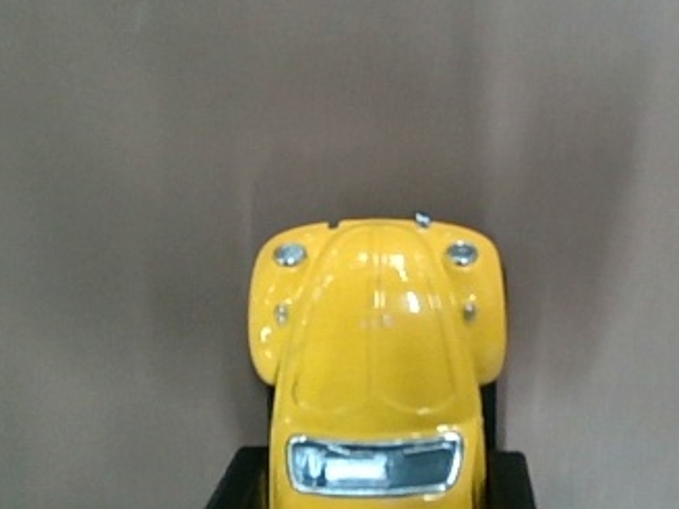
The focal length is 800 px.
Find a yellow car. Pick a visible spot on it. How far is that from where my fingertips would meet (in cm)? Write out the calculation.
Where the fingertips would meet: pixel (385, 495), depth ≈ 16.4 cm
Yellow car: pixel (375, 315), depth ≈ 13.7 cm
Ahead = object depth − fingertip depth = 13.7 − 16.4 = -2.7 cm
Right of the fingertips ≈ 0.0 cm
Down from the fingertips ≈ -4.1 cm
Total distance = √(ahead² + right² + down²) = √((-2.7)² + 0.0² + (-4.1)²) = 4.9 cm
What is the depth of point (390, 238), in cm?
14.1
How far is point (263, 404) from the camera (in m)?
0.163
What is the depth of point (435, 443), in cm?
13.5
